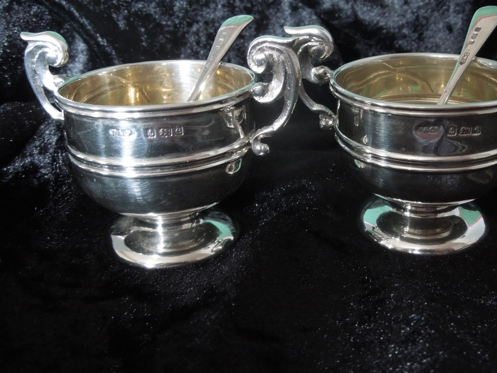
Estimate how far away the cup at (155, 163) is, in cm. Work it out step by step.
Edges: (26, 75), (255, 75)
Physical size ≈ 6.4 cm
Size in the image = 255 - 26 = 229 px
Focal length ≈ 610 px
Depth = focal length × physical size / size in the image = 610 × 6.4 / 229 = 17.0 cm
